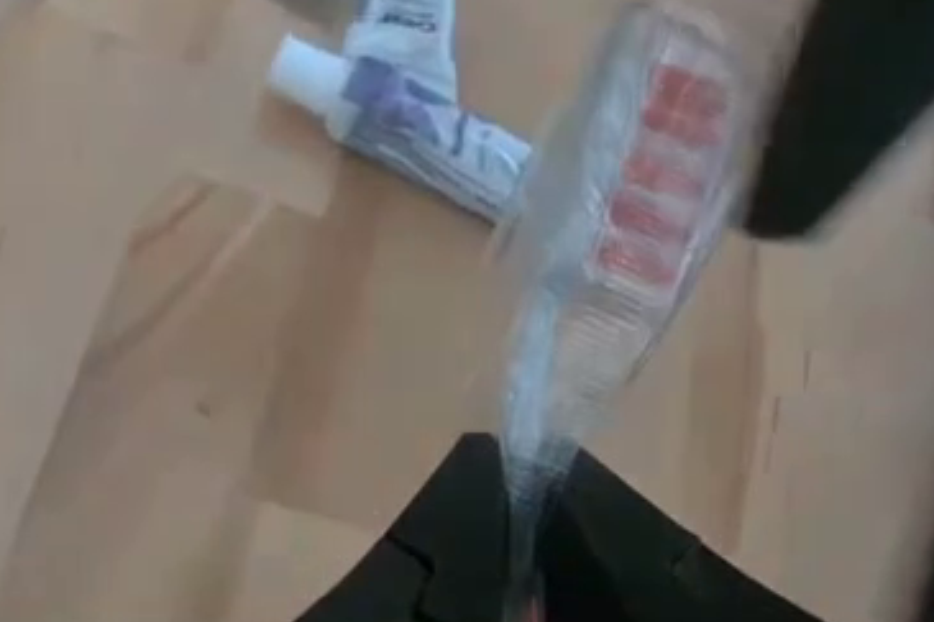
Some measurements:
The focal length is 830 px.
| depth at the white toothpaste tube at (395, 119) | 22.7 cm |
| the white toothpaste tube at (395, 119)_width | 2.5 cm |
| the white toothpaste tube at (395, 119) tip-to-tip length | 7.4 cm |
